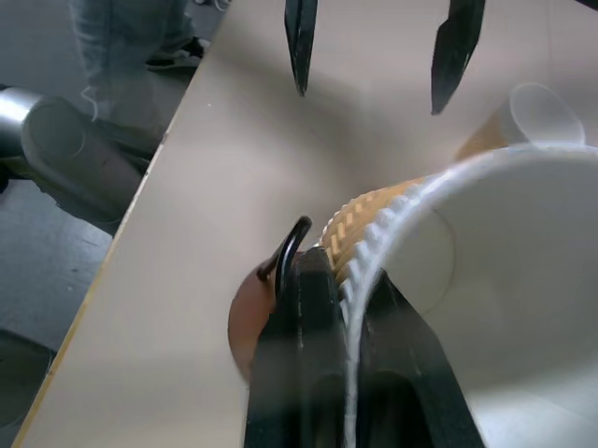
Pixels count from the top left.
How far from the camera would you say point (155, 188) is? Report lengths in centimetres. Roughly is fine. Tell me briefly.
Seen from the camera, point (155, 188) lies at a depth of 27 cm.
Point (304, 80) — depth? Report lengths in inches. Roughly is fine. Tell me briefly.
Relative to the camera, point (304, 80) sits at a depth of 7 in.
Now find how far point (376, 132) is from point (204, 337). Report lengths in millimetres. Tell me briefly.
The 3D distance between point (204, 337) and point (376, 132) comes to 233 mm.
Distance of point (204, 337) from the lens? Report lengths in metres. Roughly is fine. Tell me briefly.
The depth of point (204, 337) is 0.24 m.
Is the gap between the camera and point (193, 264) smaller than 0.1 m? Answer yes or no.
no
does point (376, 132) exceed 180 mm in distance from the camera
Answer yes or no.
yes
